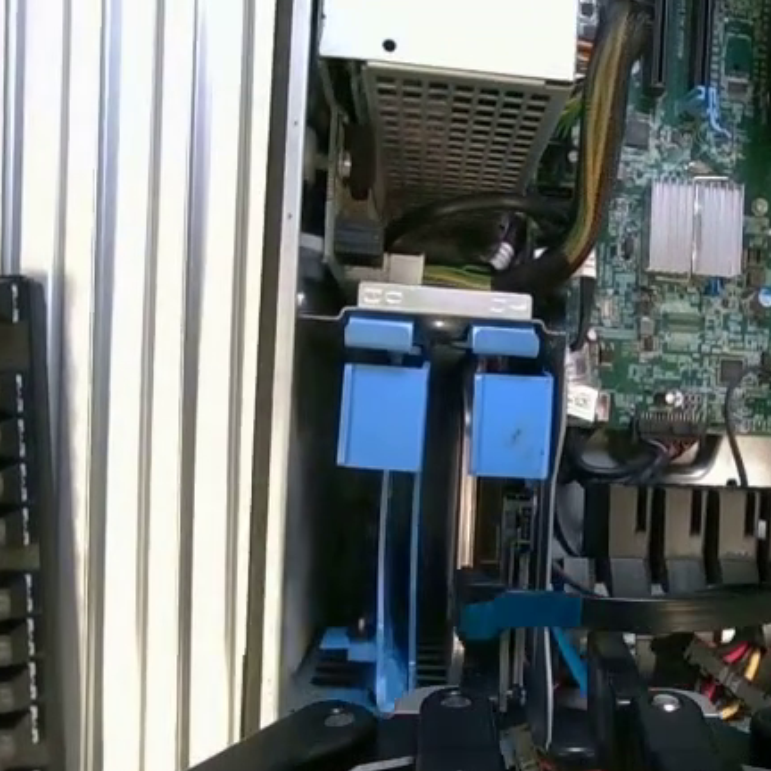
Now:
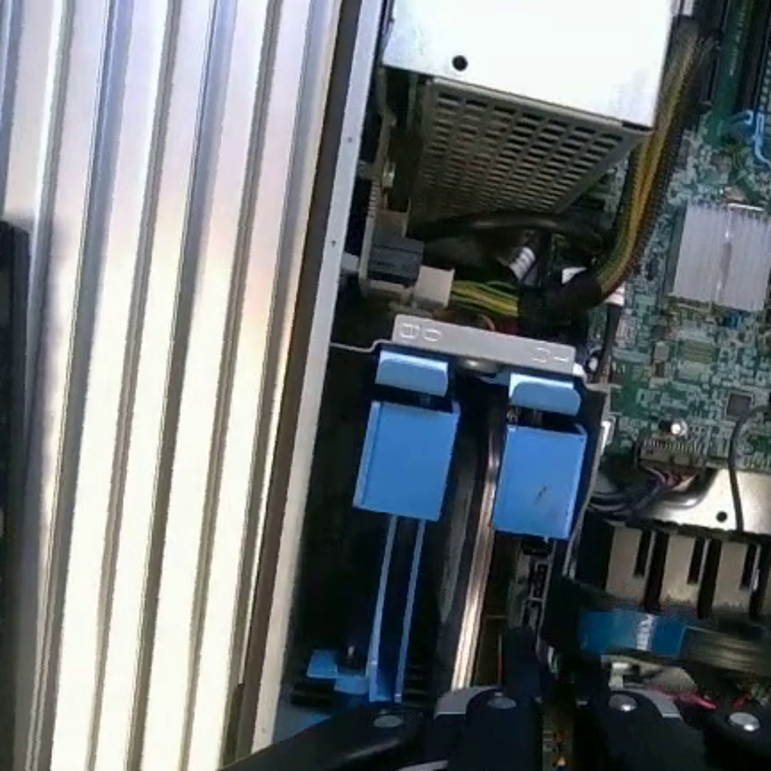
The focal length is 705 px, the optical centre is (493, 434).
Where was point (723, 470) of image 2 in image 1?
[724, 434]
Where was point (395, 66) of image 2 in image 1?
[331, 56]
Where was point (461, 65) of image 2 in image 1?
[390, 47]
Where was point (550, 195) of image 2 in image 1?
[507, 176]
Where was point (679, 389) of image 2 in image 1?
[669, 361]
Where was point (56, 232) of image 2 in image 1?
[68, 281]
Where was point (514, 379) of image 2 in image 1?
[476, 329]
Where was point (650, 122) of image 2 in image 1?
[572, 78]
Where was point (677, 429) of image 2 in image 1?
[672, 399]
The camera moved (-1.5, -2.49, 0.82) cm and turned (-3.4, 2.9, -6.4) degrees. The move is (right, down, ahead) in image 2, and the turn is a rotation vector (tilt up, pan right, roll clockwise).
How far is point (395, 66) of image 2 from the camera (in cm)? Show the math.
Same point in image 1: (331, 56)
Lens distortion: small
Without the rotation = (331, 56) rotated by (3.4, -2.9, 6.4) degrees = (334, -23)
Shift in y = -23 − 66 = -89 px
Pixels from centre = -23 − 434 = -457 px
Depth = (focal length × move down − pixels from centre × move ahead) / shift = (705 × (-2.49) − (-457) × 0.82) / (-89) = (-1755.45 − (-374.74)) / (-89) = -1380.71 / (-89) = 15.5 cm
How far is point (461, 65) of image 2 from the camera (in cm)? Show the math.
Same point in image 1: (390, 47)
Lens distortion: small
Without the rotation = (390, 47) rotated by (3.4, -2.9, 6.4) degrees = (397, -24)
Shift in y = -24 − 65 = -89 px
Pixels from centre = -24 − 434 = -458 px
Depth = (focal length × move down − pixels from centre × move ahead) / shift = (705 × (-2.49) − (-458) × 0.82) / (-89) = (-1755.45 − (-375.56)) / (-89) = -1379.89 / (-89) = 15.5 cm
